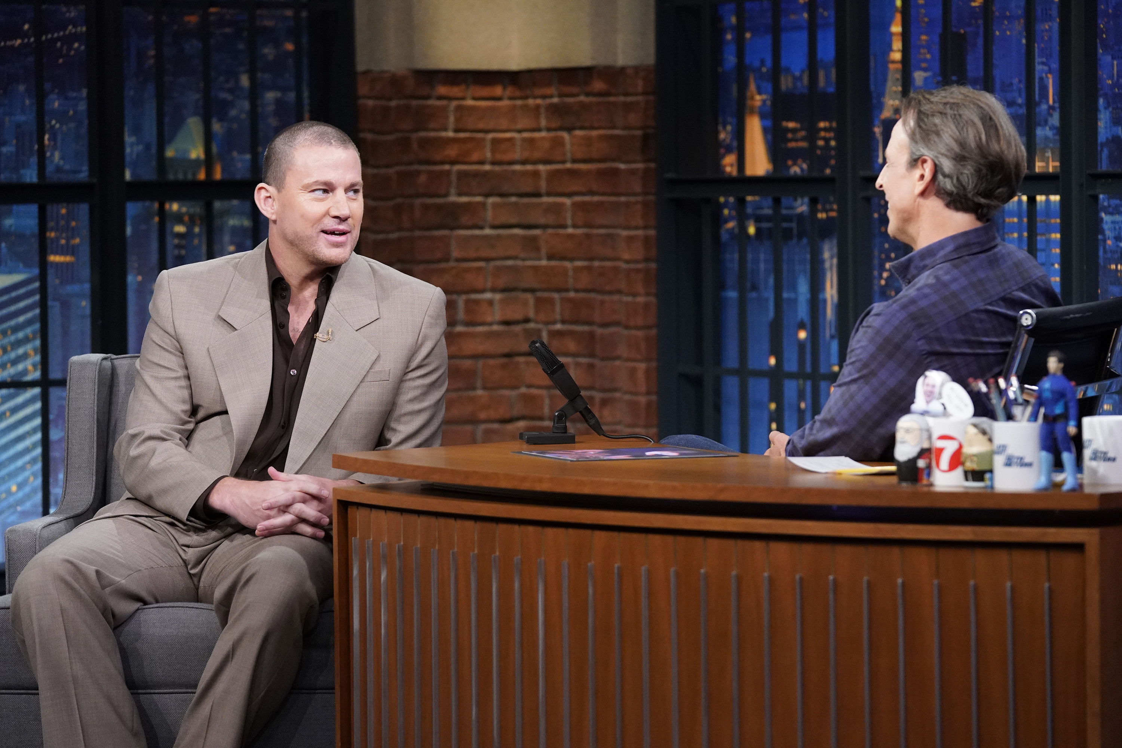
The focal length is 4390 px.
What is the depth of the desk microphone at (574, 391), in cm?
733.9
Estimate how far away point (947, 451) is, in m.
6.722
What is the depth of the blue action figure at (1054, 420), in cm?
670.5
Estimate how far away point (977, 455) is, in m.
6.705
